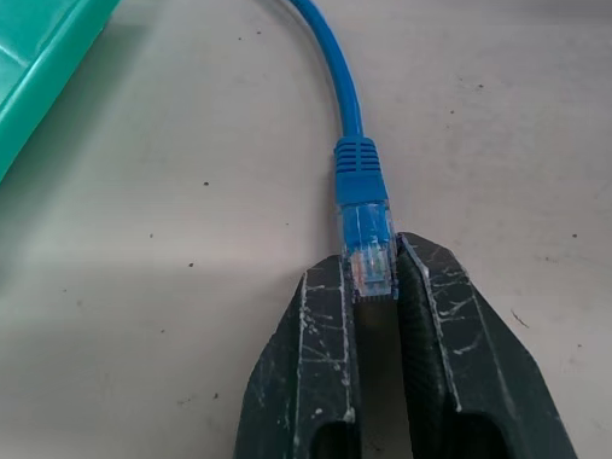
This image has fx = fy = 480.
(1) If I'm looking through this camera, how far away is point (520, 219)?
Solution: around 107 millimetres
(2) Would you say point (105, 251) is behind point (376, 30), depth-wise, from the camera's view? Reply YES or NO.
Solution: NO
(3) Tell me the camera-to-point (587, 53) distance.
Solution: around 129 millimetres
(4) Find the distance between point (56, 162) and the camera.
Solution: around 124 millimetres
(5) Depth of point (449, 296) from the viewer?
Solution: around 72 millimetres
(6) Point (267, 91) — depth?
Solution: around 131 millimetres
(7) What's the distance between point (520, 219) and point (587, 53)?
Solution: around 59 millimetres
